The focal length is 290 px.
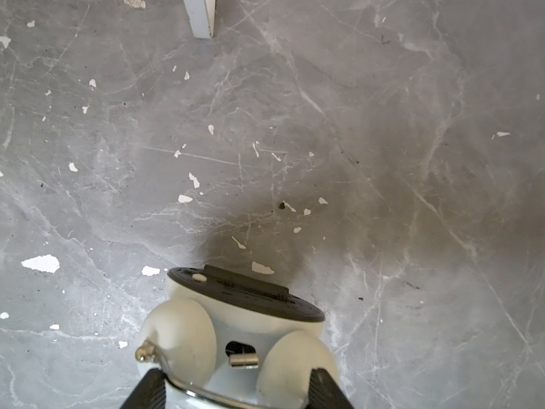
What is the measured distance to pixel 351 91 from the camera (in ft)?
0.69

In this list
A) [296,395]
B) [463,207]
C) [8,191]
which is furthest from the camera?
[463,207]

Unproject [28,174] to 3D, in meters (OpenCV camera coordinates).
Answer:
(-0.170, -0.020, 0.179)

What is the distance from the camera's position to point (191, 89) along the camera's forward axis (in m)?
0.20

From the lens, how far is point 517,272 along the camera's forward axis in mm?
230

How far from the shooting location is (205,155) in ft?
0.65

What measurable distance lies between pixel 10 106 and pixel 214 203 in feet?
0.51

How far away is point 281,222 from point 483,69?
0.17 metres

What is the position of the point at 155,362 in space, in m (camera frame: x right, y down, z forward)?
(-0.038, 0.048, 0.088)

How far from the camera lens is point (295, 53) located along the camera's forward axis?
205mm

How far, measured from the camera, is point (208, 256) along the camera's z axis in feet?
0.65

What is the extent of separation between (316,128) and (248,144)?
0.05 m

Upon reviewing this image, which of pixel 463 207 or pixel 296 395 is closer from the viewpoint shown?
pixel 296 395

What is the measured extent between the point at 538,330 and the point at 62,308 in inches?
13.50

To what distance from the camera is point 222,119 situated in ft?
0.65

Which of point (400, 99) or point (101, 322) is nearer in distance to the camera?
point (101, 322)

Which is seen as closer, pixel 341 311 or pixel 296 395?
pixel 296 395

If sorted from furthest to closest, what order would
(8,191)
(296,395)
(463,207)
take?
(463,207) → (8,191) → (296,395)

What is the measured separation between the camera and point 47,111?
0.595ft

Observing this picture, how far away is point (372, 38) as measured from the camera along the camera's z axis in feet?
0.70

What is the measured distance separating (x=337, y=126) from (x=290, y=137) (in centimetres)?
3.3

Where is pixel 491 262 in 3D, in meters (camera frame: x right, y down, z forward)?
(0.152, 0.039, 0.227)

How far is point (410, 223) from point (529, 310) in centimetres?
10.5
